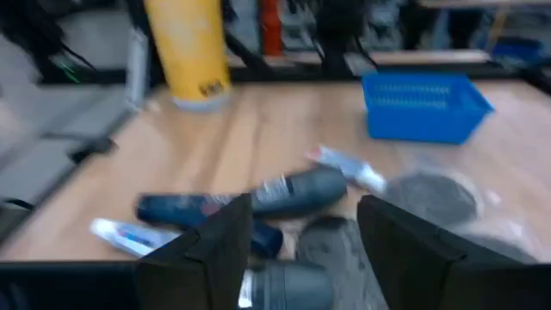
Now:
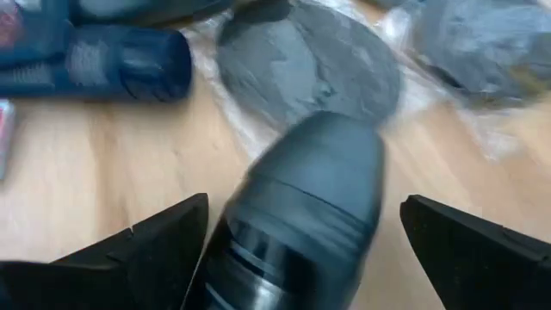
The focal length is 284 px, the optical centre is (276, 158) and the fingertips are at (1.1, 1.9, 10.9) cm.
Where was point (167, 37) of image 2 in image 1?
[273, 234]
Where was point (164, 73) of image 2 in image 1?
[266, 246]
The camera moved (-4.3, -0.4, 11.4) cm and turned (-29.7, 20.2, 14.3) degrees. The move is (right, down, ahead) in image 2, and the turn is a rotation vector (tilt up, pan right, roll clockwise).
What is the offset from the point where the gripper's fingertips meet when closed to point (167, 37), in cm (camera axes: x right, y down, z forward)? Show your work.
Match in image 1: (273, 234)
Lens distortion: small
Corrected for the turn = (273, 234) rotated by (29.7, -20.2, -14.3) degrees = (168, 95)
Disparity in y = 95 - 37 = 58 px
Pixels from centre = 95 - 158 = -63 px
Depth = (focal length × move down - pixels from centre × move ahead) / disparity = (284 × (-0.4) - (-63) × 11.4) / 58 = (-113.6 - (-718.2)) / 58 = 604.6 / 58 = 10.4 cm
Right of the camera = (x - centre x) × depth / focal length = (167 - 276) × 10.4 / 284 = -4.0 cm
Down from the camera = (y - centre y) × depth / focal length = (37 - 158) × 10.4 / 284 = -4.4 cm
Offset = (right, down, depth) - fingertips = (-4.0, -4.4, 10.4) - (1.1, 1.9, 10.9) = (-5.1, -6.3, -0.5) cm
Would closing now pinch that exact spot? no
